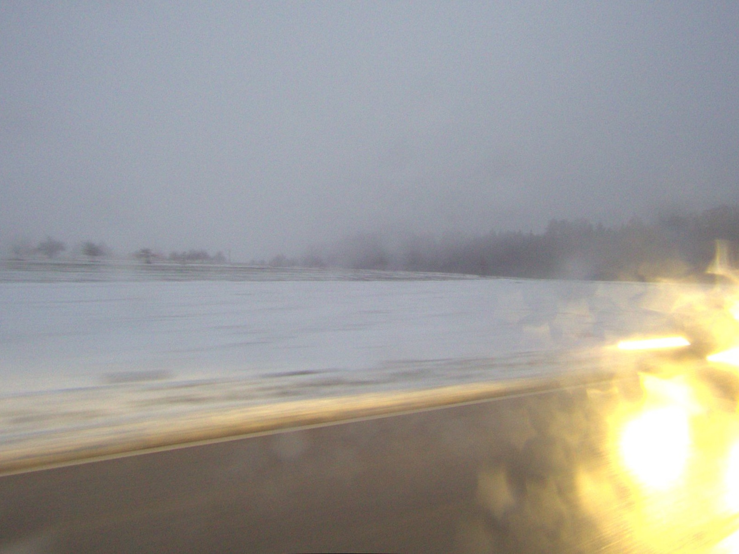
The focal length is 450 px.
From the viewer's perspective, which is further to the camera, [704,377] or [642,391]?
[704,377]

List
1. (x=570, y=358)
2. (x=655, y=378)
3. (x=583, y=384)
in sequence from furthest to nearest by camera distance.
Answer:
1. (x=570, y=358)
2. (x=655, y=378)
3. (x=583, y=384)

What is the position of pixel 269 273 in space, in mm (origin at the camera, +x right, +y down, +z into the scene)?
(-10237, -297, 45972)

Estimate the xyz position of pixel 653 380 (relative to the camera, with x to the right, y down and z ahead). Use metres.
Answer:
(4.56, 1.60, 7.54)

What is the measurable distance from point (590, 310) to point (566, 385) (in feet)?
45.8

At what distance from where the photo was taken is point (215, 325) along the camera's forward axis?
11.3 metres

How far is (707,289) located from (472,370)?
4.33 m

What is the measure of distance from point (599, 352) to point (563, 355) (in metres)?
1.51

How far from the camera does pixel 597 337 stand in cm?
1437

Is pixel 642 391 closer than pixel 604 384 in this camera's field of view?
Yes

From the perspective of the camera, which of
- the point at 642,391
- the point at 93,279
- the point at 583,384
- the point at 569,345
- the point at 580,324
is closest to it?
the point at 642,391

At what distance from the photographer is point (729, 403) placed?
7.67 meters

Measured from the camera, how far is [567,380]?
300 inches

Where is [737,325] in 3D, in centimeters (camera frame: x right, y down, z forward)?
(598, 76, 771)

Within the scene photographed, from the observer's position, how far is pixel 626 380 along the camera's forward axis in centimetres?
758

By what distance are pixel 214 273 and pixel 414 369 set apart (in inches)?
1352

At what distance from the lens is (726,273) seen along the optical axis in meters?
7.86

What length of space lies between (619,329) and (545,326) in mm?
2968

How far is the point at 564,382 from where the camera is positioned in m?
7.58

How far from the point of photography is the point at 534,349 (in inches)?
463

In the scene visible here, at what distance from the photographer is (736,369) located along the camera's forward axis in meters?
7.67

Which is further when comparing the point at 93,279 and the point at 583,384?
the point at 93,279

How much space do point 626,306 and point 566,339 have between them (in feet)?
35.4
